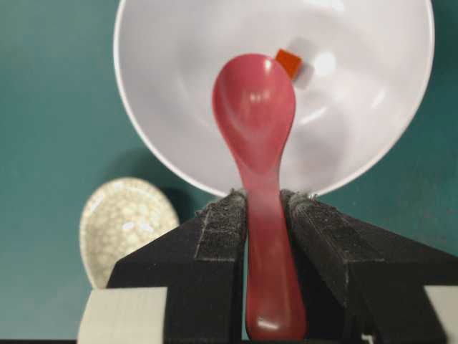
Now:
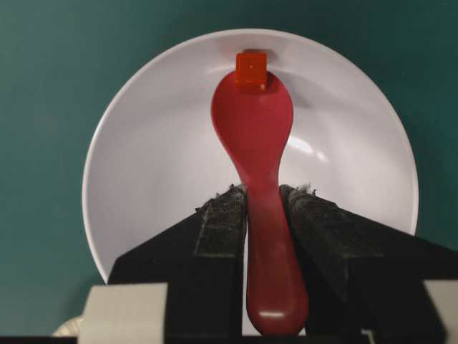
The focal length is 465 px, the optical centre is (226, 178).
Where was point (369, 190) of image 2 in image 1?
[389, 43]
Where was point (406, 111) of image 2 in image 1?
out of view
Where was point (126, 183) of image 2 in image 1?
[153, 42]
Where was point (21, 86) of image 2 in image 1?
out of view
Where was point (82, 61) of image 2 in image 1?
out of view
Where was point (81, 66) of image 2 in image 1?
out of view
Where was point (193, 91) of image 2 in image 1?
out of view
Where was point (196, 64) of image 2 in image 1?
out of view
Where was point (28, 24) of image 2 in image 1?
out of view
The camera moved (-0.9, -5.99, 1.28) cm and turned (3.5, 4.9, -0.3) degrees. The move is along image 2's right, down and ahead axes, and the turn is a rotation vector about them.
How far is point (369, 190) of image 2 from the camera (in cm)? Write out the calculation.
In image 1: (389, 43)
Lens distortion: small
With the camera's turn undone = (389, 43) rotated by (-3.5, -4.9, 0.3) degrees = (344, 77)
Shift in y = 77 - 190 = -113 px
Pixels from centre = 77 - 178 = -101 px
Depth = (focal length * move down - pixels from centre * move ahead) / shift = (465 * (-5.99) - (-101) * 1.28) / (-113) = (-2785.35 - (-129.28)) / (-113) = -2656.07 / (-113) = 23.5 cm
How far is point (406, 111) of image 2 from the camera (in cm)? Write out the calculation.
In image 1: out of view, so can't triangulate
Depth by eye ≈ 27.2 cm
